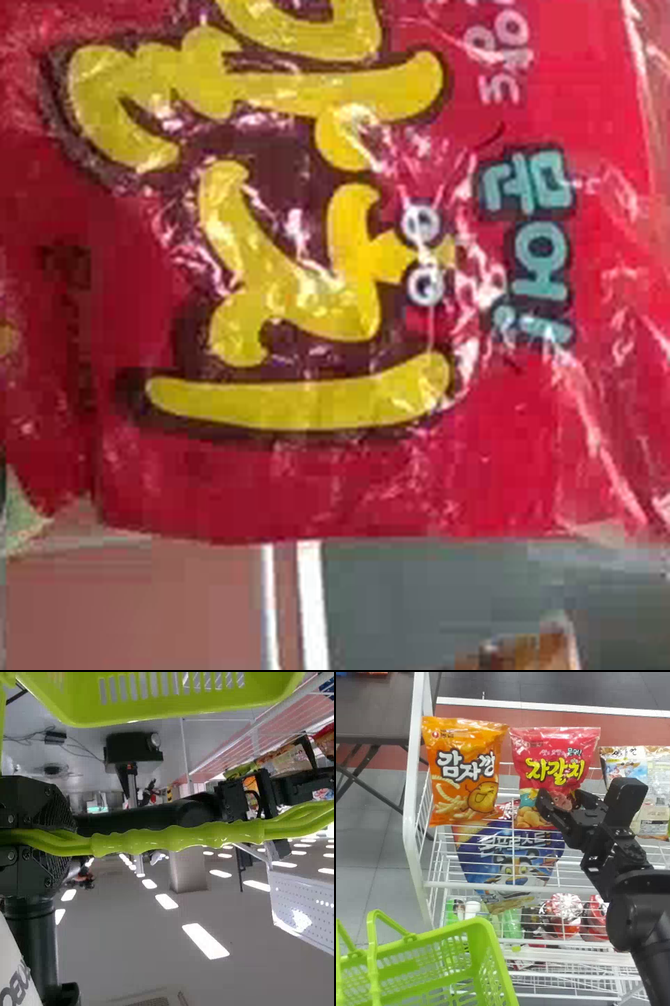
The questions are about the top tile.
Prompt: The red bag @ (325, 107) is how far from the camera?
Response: 157 millimeters.

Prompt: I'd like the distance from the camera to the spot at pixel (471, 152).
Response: 157 millimeters.

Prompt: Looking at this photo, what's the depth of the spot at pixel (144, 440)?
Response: 157 millimeters.

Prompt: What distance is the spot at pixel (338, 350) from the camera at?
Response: 155 millimeters.

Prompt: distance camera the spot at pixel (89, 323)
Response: 159 millimeters.

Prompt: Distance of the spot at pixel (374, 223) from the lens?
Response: 156 millimeters.

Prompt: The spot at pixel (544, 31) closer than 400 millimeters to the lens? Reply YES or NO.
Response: YES.

